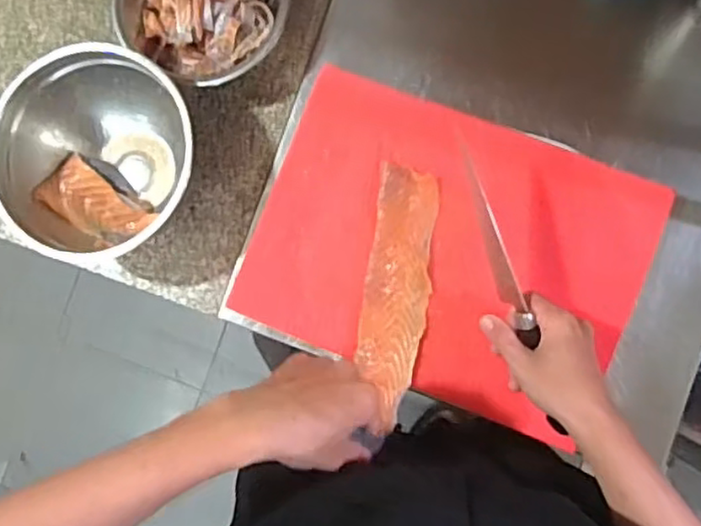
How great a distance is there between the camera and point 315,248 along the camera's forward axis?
70.3 centimetres

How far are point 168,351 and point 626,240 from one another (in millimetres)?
1296

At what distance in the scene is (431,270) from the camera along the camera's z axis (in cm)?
68.8

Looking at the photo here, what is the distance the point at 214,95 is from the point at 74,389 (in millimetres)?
1270

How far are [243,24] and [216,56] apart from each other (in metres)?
0.044

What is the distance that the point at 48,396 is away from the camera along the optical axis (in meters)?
1.783

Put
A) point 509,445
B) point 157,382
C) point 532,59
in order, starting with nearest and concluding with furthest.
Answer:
point 509,445, point 532,59, point 157,382

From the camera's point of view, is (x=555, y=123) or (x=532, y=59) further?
(x=532, y=59)

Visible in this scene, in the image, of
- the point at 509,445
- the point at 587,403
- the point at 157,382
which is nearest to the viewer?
the point at 587,403

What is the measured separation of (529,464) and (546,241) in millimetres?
216

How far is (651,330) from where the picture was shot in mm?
685

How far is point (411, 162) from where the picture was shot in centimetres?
69.3

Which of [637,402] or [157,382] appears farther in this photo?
[157,382]

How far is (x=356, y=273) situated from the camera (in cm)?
69.4

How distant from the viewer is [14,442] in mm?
1784

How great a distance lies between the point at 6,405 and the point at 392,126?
1.552 meters

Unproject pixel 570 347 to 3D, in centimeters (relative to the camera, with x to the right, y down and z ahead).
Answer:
(18.6, 7.1, 56.8)

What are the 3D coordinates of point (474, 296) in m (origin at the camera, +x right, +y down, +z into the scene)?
(0.125, 0.033, 0.676)

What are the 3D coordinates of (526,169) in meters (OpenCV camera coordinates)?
(0.179, -0.096, 0.688)

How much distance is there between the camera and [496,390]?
0.669m

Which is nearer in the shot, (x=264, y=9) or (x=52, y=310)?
(x=264, y=9)

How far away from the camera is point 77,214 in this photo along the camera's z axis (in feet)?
2.404

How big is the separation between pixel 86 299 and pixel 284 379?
4.634 ft
